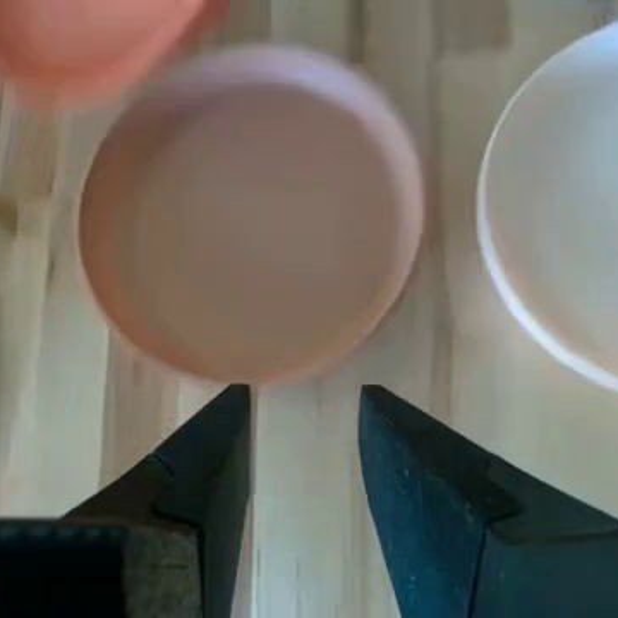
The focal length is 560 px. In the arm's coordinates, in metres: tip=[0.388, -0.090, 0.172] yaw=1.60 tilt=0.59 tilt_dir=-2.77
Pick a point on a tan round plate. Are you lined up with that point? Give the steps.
Tan round plate: at (249, 210)
Going straight down, the gripper lands at: (361, 422)
Offset right in the picture ≈ -0.057 m
Offset up in the picture ≈ 0.117 m
Picture right, in the arm's axes = (cos(yaw), sin(yaw)) = (cos(1.60), sin(1.60)) = (-0.029, 1.000)
Picture up, in the arm's axes = (-sin(yaw), cos(yaw)) = (-1.000, -0.029)
Move = offset right × picture right + offset up × picture up = -0.057 × (-0.029, 1.000) + 0.117 × (-1.000, -0.029) = (-0.115, -0.060) m
Goal = tip + move = (0.388, -0.090) + (-0.115, -0.060) = (0.273, -0.150) m
Distance to move = √((-0.115)² + (-0.060)²) = 0.130 m
Lined up (within 0.02 m)? 0.130 ≥ 0.02, so no
